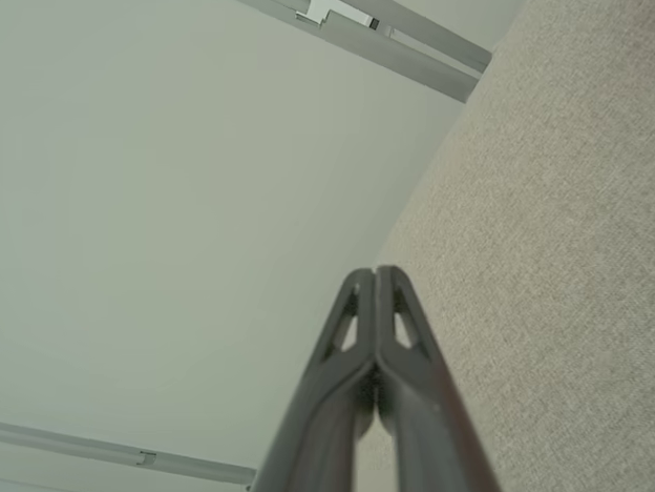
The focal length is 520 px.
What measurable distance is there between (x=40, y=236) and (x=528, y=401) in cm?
82.2

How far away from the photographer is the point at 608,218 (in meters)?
0.212

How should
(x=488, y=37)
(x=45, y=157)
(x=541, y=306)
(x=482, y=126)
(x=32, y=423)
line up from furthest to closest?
(x=32, y=423) > (x=45, y=157) > (x=488, y=37) > (x=482, y=126) > (x=541, y=306)

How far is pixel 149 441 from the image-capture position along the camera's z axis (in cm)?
116.3

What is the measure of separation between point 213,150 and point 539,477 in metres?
0.659

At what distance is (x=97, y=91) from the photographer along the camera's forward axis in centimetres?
71.4

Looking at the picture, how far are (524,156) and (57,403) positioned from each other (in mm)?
1087

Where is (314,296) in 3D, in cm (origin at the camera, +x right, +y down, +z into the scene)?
(-2.1, 9.0, 93.2)

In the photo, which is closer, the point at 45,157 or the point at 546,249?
the point at 546,249

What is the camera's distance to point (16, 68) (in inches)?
27.19

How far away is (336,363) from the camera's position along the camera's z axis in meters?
0.081

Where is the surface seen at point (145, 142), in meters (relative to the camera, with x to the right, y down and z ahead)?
(-0.259, -0.149, 0.758)

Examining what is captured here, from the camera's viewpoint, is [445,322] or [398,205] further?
[398,205]

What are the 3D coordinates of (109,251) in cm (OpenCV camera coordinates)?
(-35.0, 0.9, 86.3)

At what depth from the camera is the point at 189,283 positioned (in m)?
0.909

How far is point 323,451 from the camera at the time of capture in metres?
0.067

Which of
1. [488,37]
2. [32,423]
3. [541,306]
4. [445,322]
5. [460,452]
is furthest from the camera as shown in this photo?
[32,423]

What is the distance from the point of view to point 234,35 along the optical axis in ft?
2.222

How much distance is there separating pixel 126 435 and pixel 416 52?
3.223 ft

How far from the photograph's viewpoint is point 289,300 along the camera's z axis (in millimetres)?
935

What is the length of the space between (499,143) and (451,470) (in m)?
0.290

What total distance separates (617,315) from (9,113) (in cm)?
78.9

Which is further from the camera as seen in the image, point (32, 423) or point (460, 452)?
point (32, 423)
